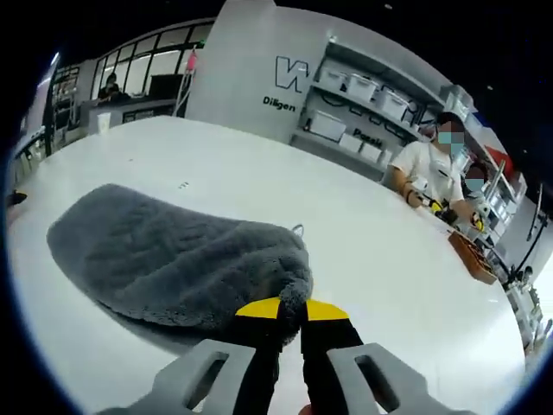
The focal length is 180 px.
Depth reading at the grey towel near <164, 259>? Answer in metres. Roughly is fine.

Approx. 0.16 m

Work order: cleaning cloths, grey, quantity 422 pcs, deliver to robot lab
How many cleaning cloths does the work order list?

The work order lists 422 pcs of grey cleaning cloths.

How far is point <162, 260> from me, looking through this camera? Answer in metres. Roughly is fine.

Approx. 0.15 m

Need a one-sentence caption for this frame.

A gripper with yellow-tipped fingers pinches the end of a grey towel on a white table.

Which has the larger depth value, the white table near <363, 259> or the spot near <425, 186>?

The spot near <425, 186>

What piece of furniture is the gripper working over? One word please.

Table

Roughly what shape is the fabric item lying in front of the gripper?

Elongated, with rounded ends

